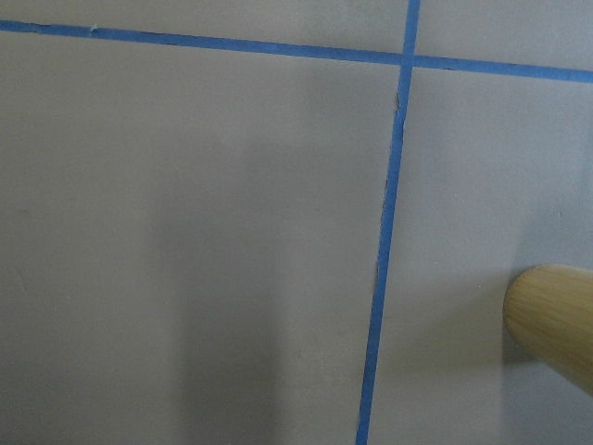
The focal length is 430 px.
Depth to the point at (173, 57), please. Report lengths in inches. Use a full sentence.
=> From where the picture was taken, the point at (173, 57) is about 15.1 inches away.
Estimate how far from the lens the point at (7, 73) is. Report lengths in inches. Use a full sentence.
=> The distance between the camera and the point at (7, 73) comes out to 15.5 inches.
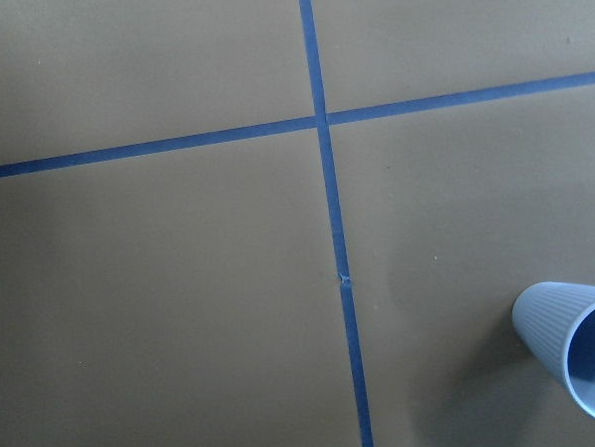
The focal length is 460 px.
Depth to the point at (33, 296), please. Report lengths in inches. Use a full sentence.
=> From where the picture was taken, the point at (33, 296) is about 15.8 inches away.
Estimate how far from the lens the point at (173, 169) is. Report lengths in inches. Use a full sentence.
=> The distance between the camera and the point at (173, 169) comes out to 15.5 inches.
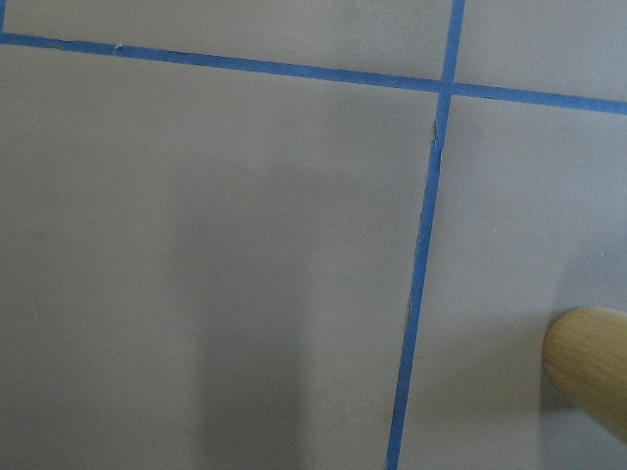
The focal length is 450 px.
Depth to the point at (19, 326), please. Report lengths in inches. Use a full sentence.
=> From where the picture was taken, the point at (19, 326) is about 15.7 inches away.
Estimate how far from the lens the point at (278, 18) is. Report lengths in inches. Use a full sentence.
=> The distance between the camera and the point at (278, 18) comes out to 15.2 inches.
